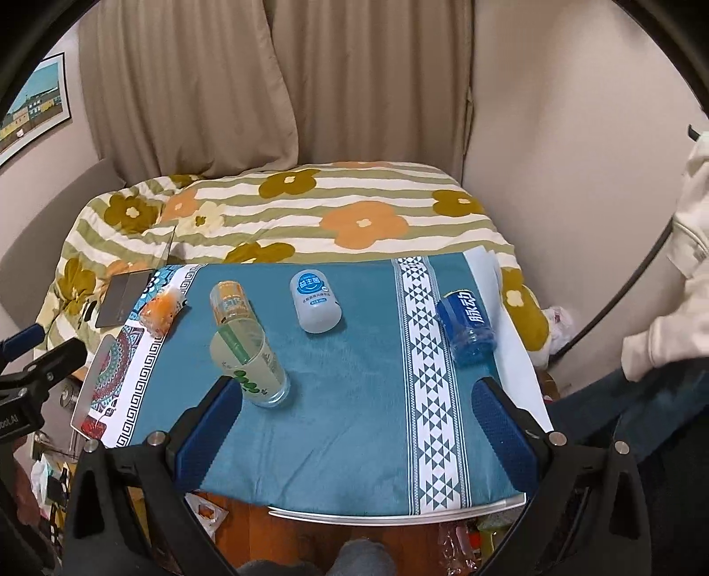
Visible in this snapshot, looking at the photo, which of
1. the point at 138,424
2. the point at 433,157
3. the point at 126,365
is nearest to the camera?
the point at 138,424

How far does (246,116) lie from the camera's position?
1048mm

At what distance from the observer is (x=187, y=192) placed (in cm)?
111.0

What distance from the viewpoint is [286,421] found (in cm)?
30.1

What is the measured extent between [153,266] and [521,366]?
1.141 meters

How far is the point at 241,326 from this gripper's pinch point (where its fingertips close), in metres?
0.180

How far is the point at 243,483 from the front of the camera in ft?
0.799

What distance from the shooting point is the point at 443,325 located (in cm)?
35.1

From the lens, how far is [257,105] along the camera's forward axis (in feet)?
3.317

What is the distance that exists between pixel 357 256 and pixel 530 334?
509mm

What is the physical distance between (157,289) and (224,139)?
1113 mm

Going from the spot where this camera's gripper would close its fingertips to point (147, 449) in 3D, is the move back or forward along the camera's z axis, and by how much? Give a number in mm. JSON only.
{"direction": "back", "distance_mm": 76}

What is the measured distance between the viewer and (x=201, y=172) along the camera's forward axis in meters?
1.340

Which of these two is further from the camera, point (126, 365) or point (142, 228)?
point (142, 228)

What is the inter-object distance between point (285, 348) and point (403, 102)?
1.351m

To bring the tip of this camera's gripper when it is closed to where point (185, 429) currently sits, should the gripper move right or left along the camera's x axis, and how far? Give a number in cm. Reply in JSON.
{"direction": "left", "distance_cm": 5.5}

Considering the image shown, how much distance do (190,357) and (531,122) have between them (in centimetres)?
119.8

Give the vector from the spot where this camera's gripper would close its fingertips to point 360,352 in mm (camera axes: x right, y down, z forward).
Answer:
(5, 32, 237)

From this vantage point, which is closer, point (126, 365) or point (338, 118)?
point (126, 365)

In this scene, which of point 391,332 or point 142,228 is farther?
point 142,228

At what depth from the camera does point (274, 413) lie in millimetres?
307

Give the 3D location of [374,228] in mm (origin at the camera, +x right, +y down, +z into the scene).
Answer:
(61, -237, 860)

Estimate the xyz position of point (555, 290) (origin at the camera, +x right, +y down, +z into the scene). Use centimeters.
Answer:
(66.7, -3.9, 73.1)

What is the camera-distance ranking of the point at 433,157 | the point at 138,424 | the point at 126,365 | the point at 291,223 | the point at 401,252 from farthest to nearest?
the point at 433,157 → the point at 291,223 → the point at 401,252 → the point at 126,365 → the point at 138,424

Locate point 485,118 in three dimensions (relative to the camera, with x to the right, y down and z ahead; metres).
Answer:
(0.606, -0.858, 0.951)

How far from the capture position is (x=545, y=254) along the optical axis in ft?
2.521

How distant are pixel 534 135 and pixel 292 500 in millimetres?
1167
